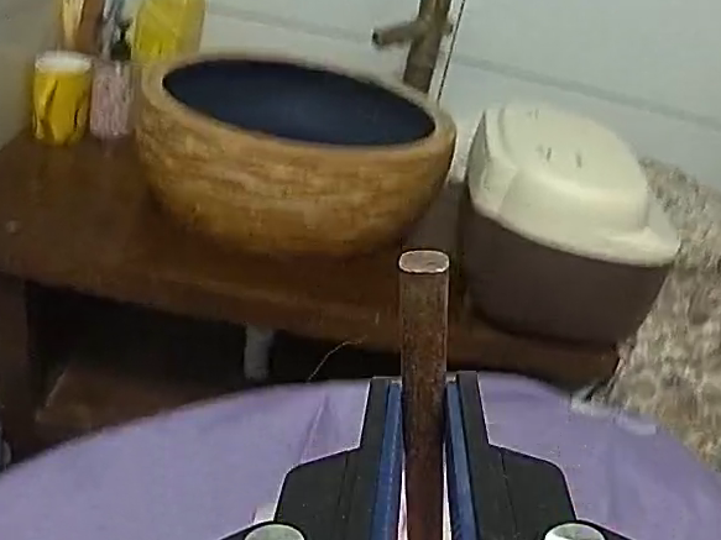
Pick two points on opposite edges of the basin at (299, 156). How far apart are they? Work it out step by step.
True size ~ 34.8 cm
Edge pixels: (131, 130), (440, 187)
Size in the image = sqrt((440 - 131)**2 + (187 - 130)**2) = 314 px
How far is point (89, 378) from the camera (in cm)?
92.2
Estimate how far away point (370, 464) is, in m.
0.098
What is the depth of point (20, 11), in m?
0.868
